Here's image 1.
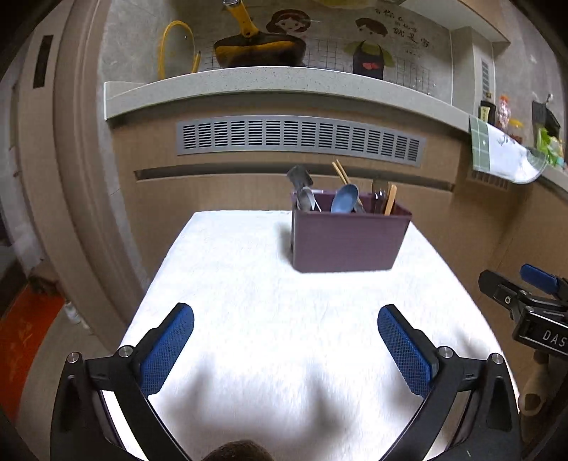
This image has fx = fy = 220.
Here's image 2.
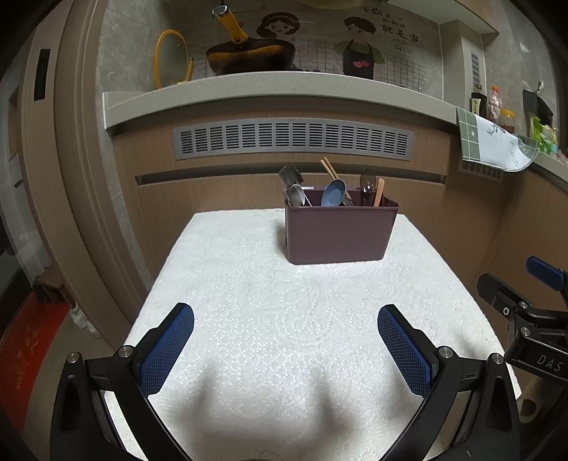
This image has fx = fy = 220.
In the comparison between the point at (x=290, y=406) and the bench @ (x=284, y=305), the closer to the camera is the point at (x=290, y=406).
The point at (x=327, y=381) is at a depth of 193 mm.
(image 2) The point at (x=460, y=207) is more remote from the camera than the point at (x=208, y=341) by 316 mm.
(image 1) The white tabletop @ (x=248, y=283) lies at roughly 314 mm from the camera.
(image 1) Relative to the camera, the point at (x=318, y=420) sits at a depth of 152 mm.
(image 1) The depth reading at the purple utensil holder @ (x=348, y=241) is 312 mm.
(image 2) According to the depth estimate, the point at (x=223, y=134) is 445 mm from the camera.
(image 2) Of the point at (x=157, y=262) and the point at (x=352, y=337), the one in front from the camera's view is the point at (x=352, y=337).
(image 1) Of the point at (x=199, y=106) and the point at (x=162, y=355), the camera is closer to the point at (x=162, y=355).
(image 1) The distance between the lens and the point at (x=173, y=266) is 335 mm.
